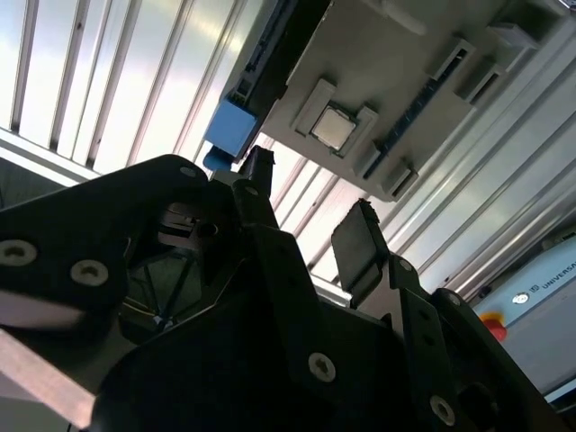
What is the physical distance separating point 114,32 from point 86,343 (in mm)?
342

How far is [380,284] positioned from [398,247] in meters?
0.330

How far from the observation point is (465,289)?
45.3 cm

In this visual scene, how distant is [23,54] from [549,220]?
57.1cm

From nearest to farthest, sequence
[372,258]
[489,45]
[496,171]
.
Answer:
[372,258], [489,45], [496,171]

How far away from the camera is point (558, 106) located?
1.090 ft

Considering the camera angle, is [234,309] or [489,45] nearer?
[234,309]

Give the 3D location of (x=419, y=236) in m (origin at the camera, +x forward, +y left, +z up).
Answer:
(0.416, -0.156, -0.025)

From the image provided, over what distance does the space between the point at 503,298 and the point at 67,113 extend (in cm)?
51.8

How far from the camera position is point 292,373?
2.37 inches

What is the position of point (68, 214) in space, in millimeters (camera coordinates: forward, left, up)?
(74, 45, 0)

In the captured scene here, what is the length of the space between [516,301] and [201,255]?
428 mm

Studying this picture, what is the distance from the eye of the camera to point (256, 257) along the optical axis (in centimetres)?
8.4

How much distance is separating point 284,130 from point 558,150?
0.275 metres

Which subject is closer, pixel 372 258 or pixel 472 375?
pixel 472 375

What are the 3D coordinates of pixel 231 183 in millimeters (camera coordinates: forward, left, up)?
(116, 18, 10)

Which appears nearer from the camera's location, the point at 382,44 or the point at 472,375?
the point at 472,375

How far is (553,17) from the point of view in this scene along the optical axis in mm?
270

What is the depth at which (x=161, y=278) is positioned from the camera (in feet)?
5.016

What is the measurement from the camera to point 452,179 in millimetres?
377

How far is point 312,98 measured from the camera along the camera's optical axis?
32.4 centimetres

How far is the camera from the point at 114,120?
36.3 cm

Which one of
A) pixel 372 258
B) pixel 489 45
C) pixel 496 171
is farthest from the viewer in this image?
pixel 496 171
